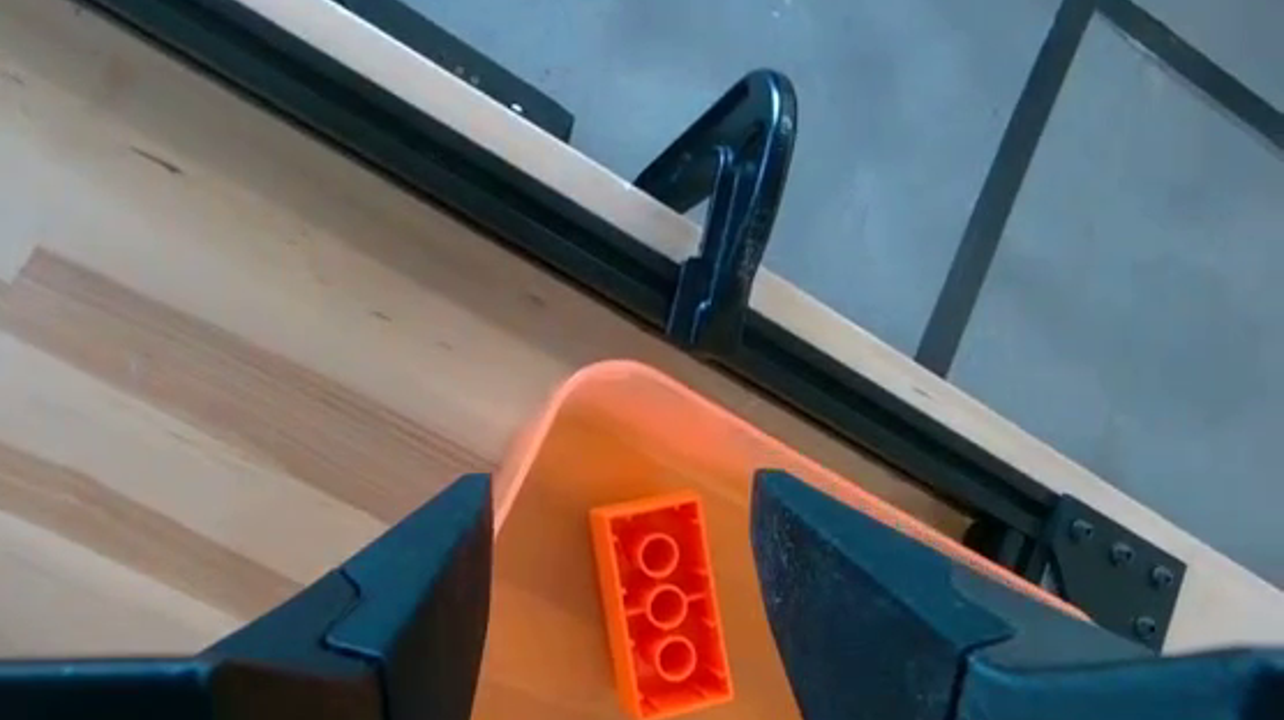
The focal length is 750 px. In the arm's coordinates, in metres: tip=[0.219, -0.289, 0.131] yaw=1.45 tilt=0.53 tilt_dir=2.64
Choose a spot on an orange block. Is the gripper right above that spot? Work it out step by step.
Orange block: pixel (661, 605)
Going straight down, the gripper lands at: (500, 479)
Offset right in the image ~ 0.050 m
Offset up in the image ~ -0.040 m
Image right, in the arm's axes = (cos(yaw), sin(yaw)) = (cos(1.45), sin(1.45)) = (0.121, 0.993)
Image up, in the arm's axes = (-sin(yaw), cos(yaw)) = (-0.993, 0.121)
Move = offset right * image right + offset up * image up = 0.050 * (0.121, 0.993) + (-0.040) * (-0.993, 0.121) = (0.046, 0.045) m
Target = tip + move = (0.219, -0.289) + (0.046, 0.045) = (0.265, -0.244) m
Distance to move = sqrt(0.046**2 + 0.045**2) = 0.064 m
Lined up (within 0.02 m)? 0.064 >= 0.02, so no
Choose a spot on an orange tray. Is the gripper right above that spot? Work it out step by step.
Orange tray: pixel (629, 439)
Going straight down, the gripper lands at: (500, 479)
Offset right in the image ~ 0.044 m
Offset up in the image ~ 0.013 m
Image right, in the arm's axes = (cos(yaw), sin(yaw)) = (cos(1.45), sin(1.45)) = (0.121, 0.993)
Image up, in the arm's axes = (-sin(yaw), cos(yaw)) = (-0.993, 0.121)
Move = offset right * image right + offset up * image up = 0.044 * (0.121, 0.993) + 0.013 * (-0.993, 0.121) = (-0.008, 0.045) m
Target = tip + move = (0.219, -0.289) + (-0.008, 0.045) = (0.211, -0.244) m
Distance to move = sqrt((-0.008)**2 + 0.045**2) = 0.046 m
Lined up (within 0.02 m)? 0.046 >= 0.02, so no
